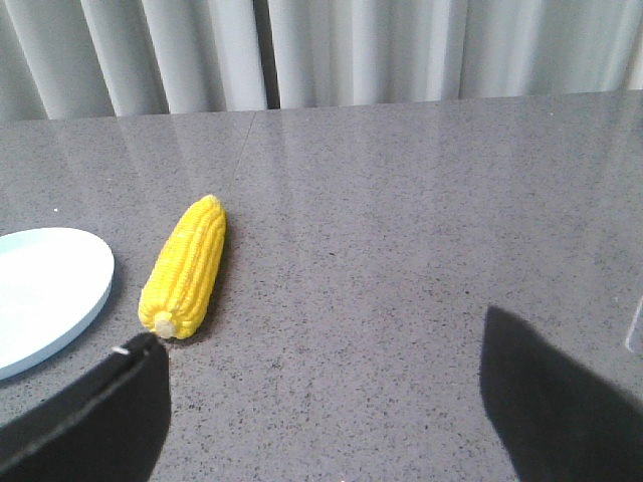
Operator: Would nudging the corn a little to the left in the camera's view make the gap between the corn and the gripper larger or smaller? Answer in JSON.
Robot: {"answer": "larger"}
Operator: To keep clear of the corn, which way should the gripper head, left or right, from the camera's view? Answer in JSON.
Robot: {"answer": "right"}
Operator: Sliding the camera sideways to get the plate at (56, 270) out of the shot quickest, which way should it move, left or right? Answer in JSON.
Robot: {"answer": "right"}
